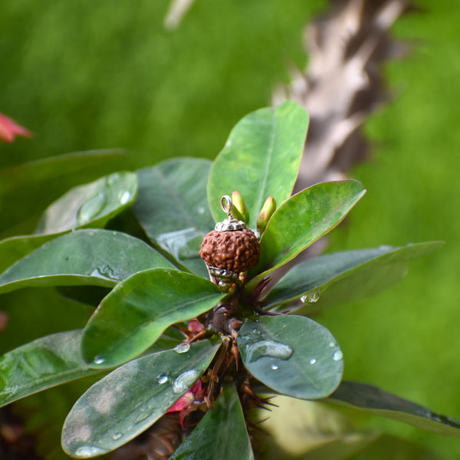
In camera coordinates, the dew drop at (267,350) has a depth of 0.252 metres.
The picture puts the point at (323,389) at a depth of 0.231 metres.
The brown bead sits 0.267 metres from the camera.
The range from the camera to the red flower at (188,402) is 0.279 metres.
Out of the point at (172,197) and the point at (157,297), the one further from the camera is the point at (172,197).
